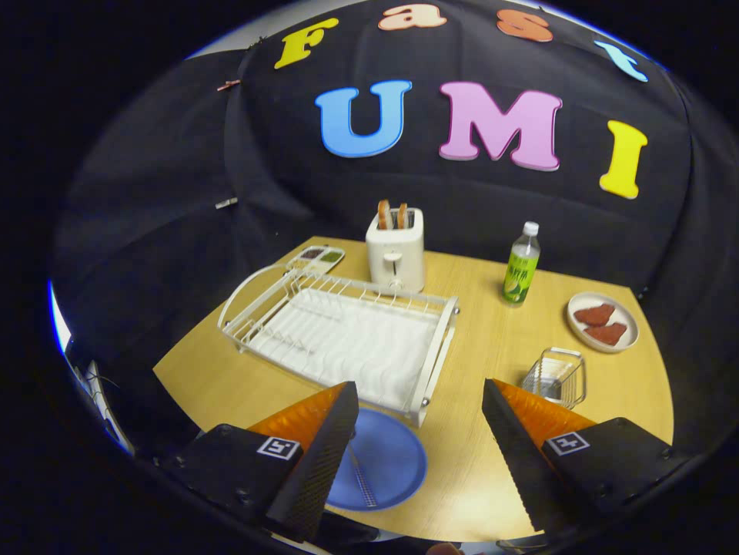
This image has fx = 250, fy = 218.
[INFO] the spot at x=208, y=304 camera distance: 90.6 cm
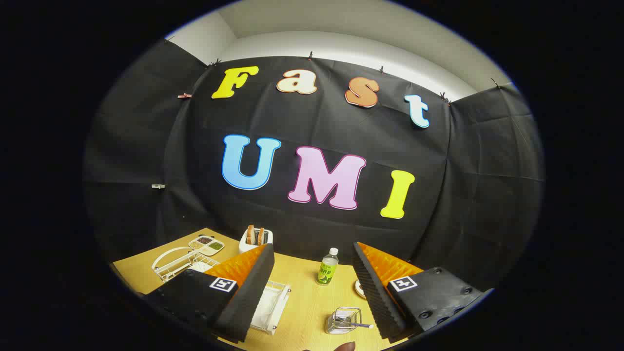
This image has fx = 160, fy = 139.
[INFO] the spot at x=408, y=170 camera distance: 79.6 cm
